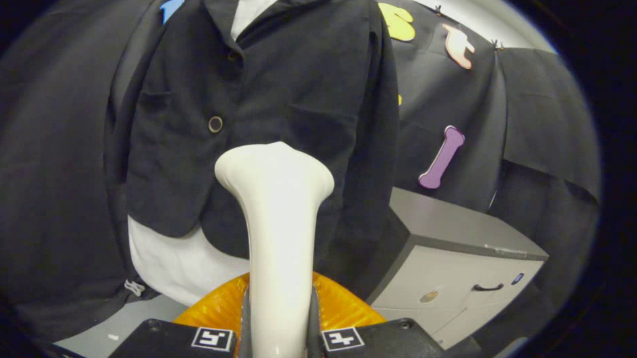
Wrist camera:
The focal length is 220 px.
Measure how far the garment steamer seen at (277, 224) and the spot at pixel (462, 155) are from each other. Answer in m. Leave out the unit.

0.935

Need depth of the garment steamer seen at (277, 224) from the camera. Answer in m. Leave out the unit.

0.121

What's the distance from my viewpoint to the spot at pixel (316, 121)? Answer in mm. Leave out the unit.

280

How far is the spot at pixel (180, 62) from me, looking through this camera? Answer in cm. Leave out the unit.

24.4

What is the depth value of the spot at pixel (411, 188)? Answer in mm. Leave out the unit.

798

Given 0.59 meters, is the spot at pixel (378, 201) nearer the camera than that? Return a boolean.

true

